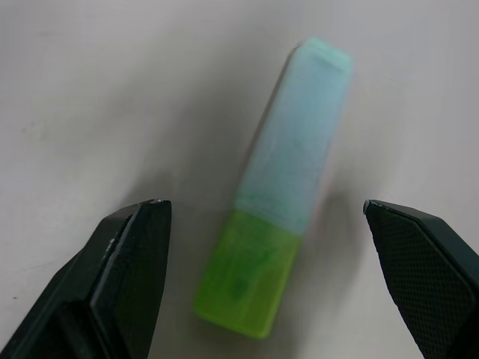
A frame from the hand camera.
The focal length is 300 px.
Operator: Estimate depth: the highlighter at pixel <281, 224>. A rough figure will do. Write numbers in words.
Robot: Ten centimetres
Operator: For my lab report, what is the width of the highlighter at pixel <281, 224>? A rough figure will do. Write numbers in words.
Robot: Three centimetres
